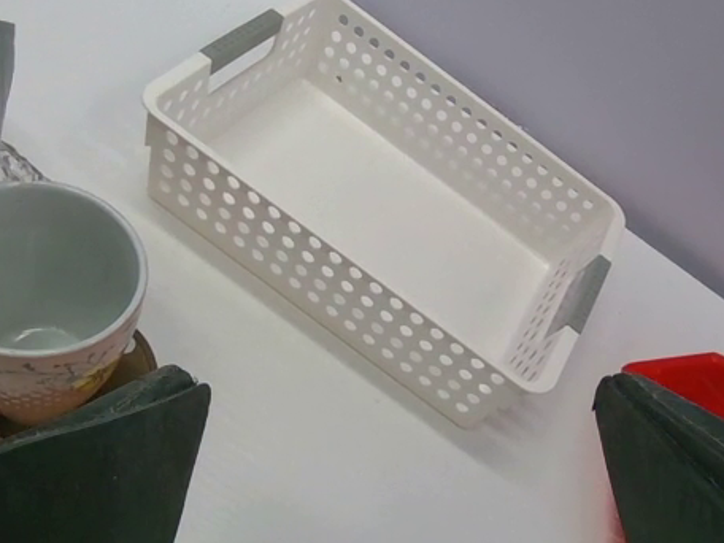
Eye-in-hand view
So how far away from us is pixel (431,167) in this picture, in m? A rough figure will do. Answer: The camera is 0.58 m from pixel (431,167).
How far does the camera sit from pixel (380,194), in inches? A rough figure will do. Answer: The camera is 21 in from pixel (380,194).
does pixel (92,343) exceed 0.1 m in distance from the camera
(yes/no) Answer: yes
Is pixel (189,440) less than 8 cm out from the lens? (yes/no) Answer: no
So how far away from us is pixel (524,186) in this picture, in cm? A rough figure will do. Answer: The depth is 54 cm.
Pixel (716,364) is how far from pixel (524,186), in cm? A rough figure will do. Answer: Estimated: 20 cm.
